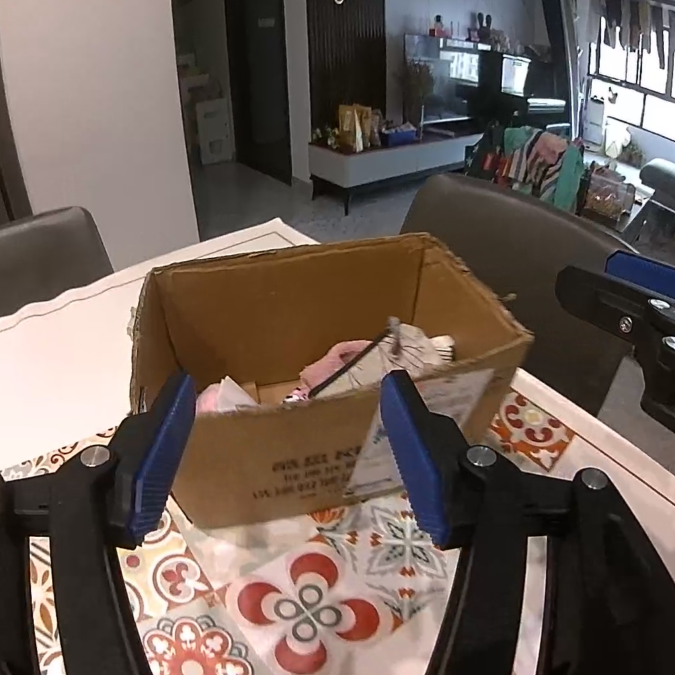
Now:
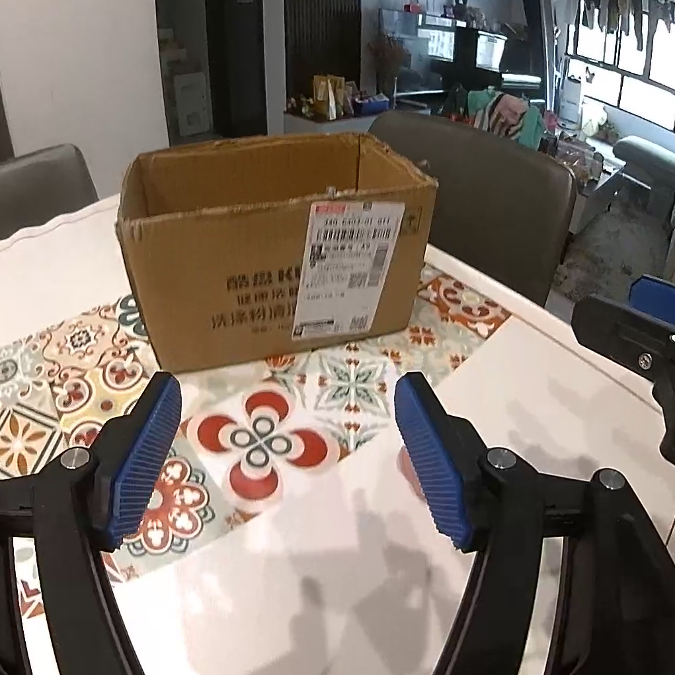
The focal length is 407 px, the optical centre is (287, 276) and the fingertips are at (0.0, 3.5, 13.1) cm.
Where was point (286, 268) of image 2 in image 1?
[345, 449]
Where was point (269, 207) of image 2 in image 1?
[329, 398]
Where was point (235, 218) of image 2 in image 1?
[288, 412]
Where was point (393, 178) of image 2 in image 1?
[468, 308]
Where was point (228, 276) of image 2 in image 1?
[275, 462]
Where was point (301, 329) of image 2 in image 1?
[355, 489]
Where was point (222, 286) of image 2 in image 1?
[267, 468]
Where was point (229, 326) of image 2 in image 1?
[273, 496]
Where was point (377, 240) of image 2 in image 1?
[454, 407]
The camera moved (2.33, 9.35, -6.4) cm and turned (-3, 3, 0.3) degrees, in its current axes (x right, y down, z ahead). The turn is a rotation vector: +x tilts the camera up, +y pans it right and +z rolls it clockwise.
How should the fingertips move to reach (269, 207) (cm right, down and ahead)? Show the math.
Same point in image 1: (329, 398)
Lens distortion: small
Without the rotation = (329, 398) rotated by (3, -3, -0.3) degrees = (308, 375)
Parallax in y = 375 - 207 = 168 px
Pixels from centre = 375 - 276 = 99 px
Depth = (focal length * move down - pixels from centre * move ahead) / parallax = (407 * 9.35 - 99 * (-6.4)) / 168 = (3805.45 - (-633.6)) / 168 = 4439.05 / 168 = 26.4 cm
Right of the camera = (x - centre x) * depth / focal length = (269 - 287) * 26.4 / 407 = -1.2 cm
Down from the camera = (y - centre y) * depth / focal length = (207 - 276) * 26.4 / 407 = -4.5 cm
Offset = (right, down, depth) - fingertips = (-1.2, -4.5, 26.4) - (0.0, 3.5, 13.1) = (-1.2, -8.0, 13.3) cm
Between the fingers? no
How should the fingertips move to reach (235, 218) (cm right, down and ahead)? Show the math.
Same point in image 1: (288, 412)
Lens distortion: small
Without the rotation = (288, 412) rotated by (3, -3, -0.3) degrees = (267, 389)
Parallax in y = 389 - 218 = 171 px
Pixels from centre = 389 - 276 = 113 px
Depth = (focal length * move down - pixels from centre * move ahead) / parallax = (407 * 9.35 - 113 * (-6.4)) / 171 = (3805.45 - (-723.2)) / 171 = 4528.65 / 171 = 26.5 cm
Right of the camera = (x - centre x) * depth / focal length = (235 - 287) * 26.5 / 407 = -3.4 cm
Down from the camera = (y - centre y) * depth / focal length = (218 - 276) * 26.5 / 407 = -3.8 cm
Offset = (right, down, depth) - fingertips = (-3.4, -3.8, 26.5) - (0.0, 3.5, 13.1) = (-3.4, -7.3, 13.4) cm
Between the fingers? no
